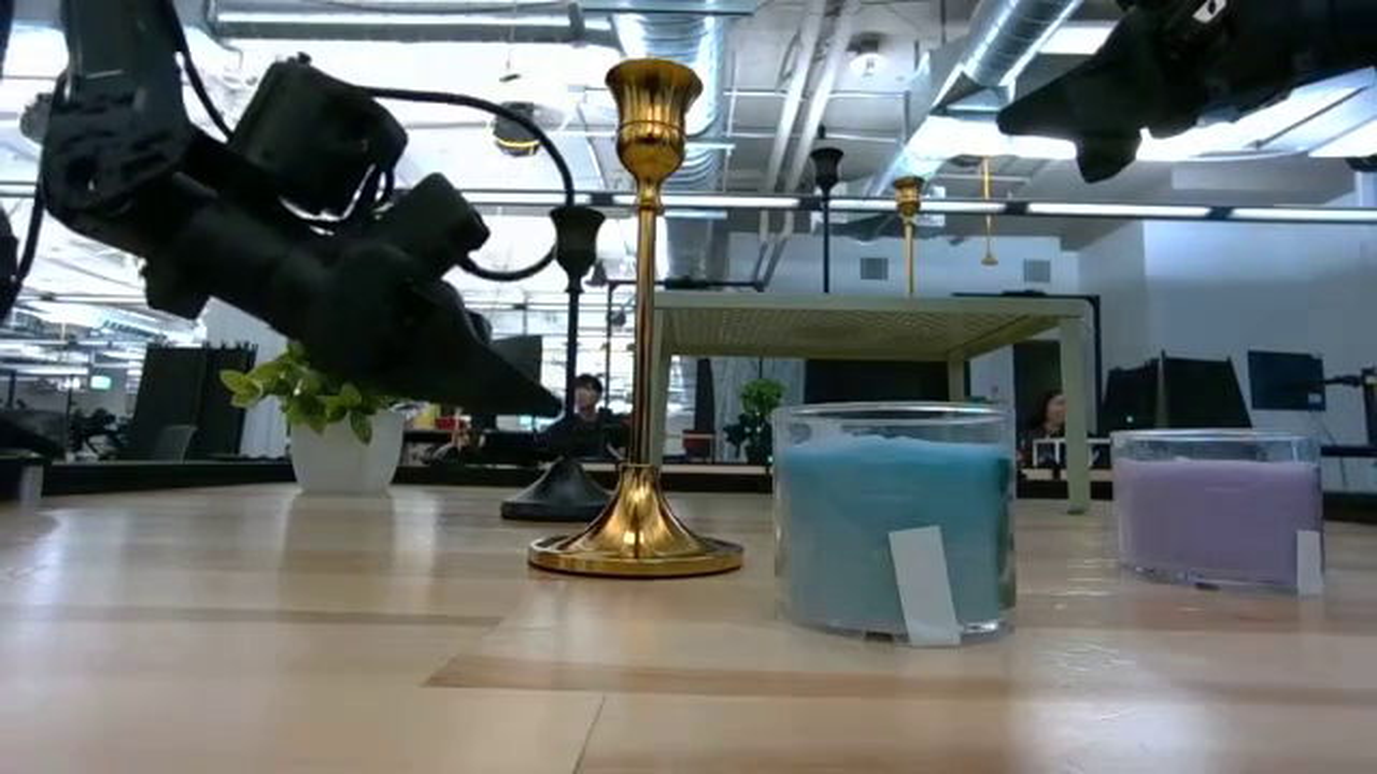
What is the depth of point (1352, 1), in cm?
34.9
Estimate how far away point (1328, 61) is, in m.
0.362
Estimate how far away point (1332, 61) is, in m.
0.362
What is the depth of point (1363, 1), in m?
0.348
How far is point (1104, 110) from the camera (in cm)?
37.6
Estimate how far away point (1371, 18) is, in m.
0.350
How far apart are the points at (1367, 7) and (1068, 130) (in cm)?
13.8
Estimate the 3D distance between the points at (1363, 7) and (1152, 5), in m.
0.092
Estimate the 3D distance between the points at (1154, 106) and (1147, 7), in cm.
8.6
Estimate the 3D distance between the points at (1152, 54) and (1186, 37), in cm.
1.5
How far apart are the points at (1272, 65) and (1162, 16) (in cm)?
6.4
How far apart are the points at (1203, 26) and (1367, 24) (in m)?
0.099
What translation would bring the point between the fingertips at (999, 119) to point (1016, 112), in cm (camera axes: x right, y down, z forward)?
0.6, -0.1, -0.7
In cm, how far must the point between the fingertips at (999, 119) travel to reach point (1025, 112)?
1.4
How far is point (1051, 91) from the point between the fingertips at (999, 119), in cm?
2.8
